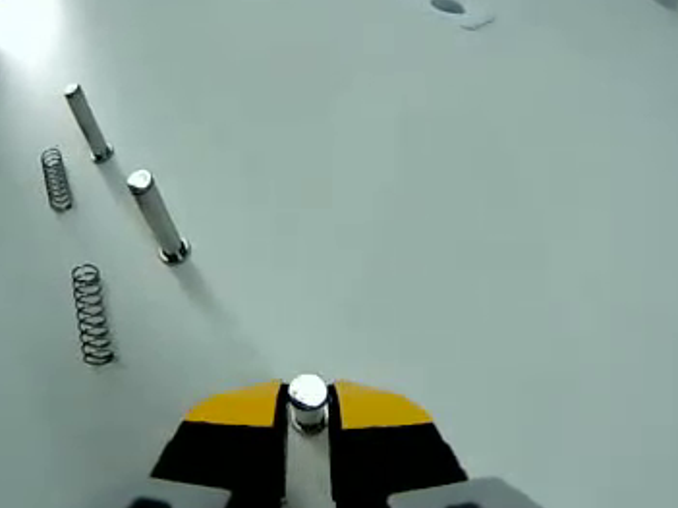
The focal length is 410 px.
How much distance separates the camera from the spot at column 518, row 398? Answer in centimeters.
16.9 cm

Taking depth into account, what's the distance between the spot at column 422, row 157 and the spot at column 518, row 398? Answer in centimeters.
15.2 cm

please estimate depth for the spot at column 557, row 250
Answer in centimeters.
21.1 cm

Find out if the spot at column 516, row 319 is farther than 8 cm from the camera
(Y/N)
Y

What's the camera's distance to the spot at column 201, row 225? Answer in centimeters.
21.2 cm

